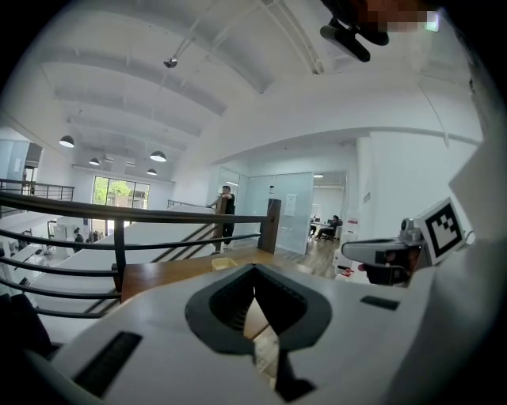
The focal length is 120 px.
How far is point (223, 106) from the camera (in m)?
2.765
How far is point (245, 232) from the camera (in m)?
4.357
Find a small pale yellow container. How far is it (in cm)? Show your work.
Pixel: (223, 263)
Opposite edges: (211, 265), (234, 261)
Apparent span = √((234 - 211)² + (265 - 261)²) = 23 px
Physical span ≈ 13.1 cm
Distance = focal length · physical span / apparent span = 120 · 13.1 / 23 = 68.3 cm
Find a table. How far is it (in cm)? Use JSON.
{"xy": [158, 277], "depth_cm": 41.8}
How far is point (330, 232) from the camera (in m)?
4.604
